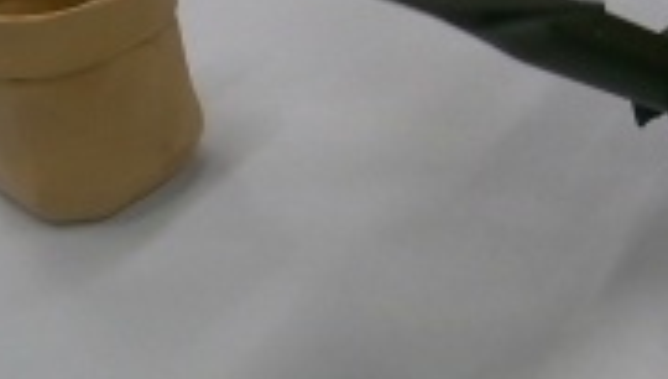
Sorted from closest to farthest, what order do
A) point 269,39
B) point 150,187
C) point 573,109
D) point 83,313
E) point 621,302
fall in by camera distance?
point 83,313 < point 621,302 < point 150,187 < point 573,109 < point 269,39

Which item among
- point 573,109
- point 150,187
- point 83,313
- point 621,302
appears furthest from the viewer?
point 573,109

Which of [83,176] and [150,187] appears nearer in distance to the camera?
[83,176]

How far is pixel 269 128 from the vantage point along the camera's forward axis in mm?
334

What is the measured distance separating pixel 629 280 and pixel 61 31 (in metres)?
0.20

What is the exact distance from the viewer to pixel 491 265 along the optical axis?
0.900 feet

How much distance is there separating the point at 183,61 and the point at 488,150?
0.12 metres

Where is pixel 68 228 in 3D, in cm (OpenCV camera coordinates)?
(-9.3, 1.3, 27.4)

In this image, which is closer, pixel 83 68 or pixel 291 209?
pixel 83 68

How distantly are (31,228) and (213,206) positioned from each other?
64mm

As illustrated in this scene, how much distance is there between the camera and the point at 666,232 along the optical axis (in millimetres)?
296

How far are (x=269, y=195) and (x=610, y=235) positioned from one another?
0.12 metres

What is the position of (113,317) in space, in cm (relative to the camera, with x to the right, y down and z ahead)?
(-6.9, 3.9, 24.2)

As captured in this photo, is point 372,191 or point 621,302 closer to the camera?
point 621,302

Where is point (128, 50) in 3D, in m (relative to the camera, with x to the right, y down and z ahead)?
(-0.065, -0.043, 0.252)

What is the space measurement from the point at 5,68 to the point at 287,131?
0.408 ft

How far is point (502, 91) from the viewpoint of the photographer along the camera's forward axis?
1.208 feet

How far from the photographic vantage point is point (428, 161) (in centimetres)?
32.1

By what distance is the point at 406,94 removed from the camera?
362 mm

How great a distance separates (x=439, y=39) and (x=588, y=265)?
0.540ft

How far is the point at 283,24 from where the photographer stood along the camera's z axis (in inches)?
16.14

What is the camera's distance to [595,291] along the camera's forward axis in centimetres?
26.8

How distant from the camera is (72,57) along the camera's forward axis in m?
0.24
